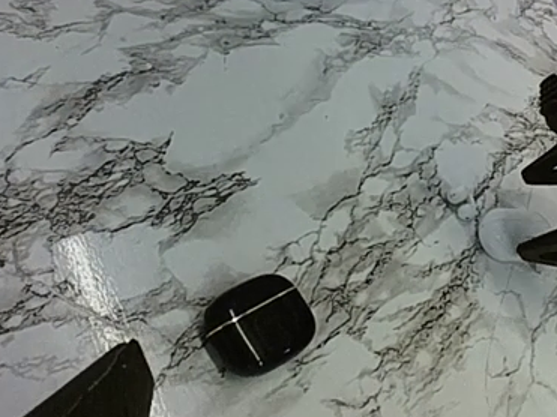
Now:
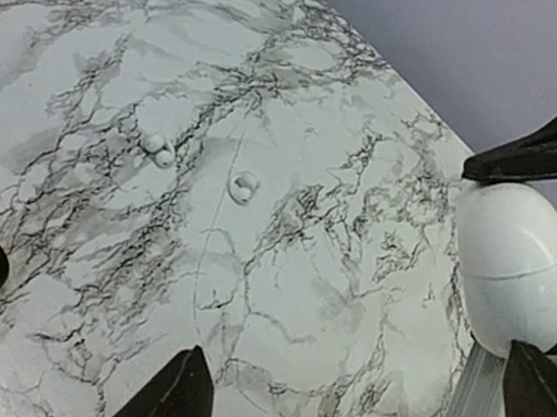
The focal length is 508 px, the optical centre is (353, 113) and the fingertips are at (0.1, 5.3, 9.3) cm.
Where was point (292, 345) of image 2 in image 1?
out of view
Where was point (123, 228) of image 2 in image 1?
[425, 287]
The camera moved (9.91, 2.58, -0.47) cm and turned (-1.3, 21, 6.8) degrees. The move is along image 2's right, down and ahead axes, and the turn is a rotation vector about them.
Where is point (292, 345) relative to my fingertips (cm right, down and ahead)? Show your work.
Same point in image 1: out of view, so can't triangulate
Depth by eye ~ 33.1 cm
Right of the camera ~ -4.3 cm
Down from the camera ~ 16.4 cm
From the fingertips = (right, down, depth) - fingertips = (-4.3, 16.4, 33.1) - (0.1, 5.3, 9.3) = (-4.4, 11.1, 23.8) cm
Would the fingertips close on that exact spot? no
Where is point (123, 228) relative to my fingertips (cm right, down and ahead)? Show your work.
Same point in image 1: (425, 287)
Lens distortion: too large to triangulate
Depth by eye ~ 31.0 cm
Right of the camera ~ -15.3 cm
Down from the camera ~ 7.7 cm
From the fingertips = (right, down, depth) - fingertips = (-15.3, 7.7, 31.0) - (0.1, 5.3, 9.3) = (-15.4, 2.4, 21.7) cm
Would the fingertips close on that exact spot? no
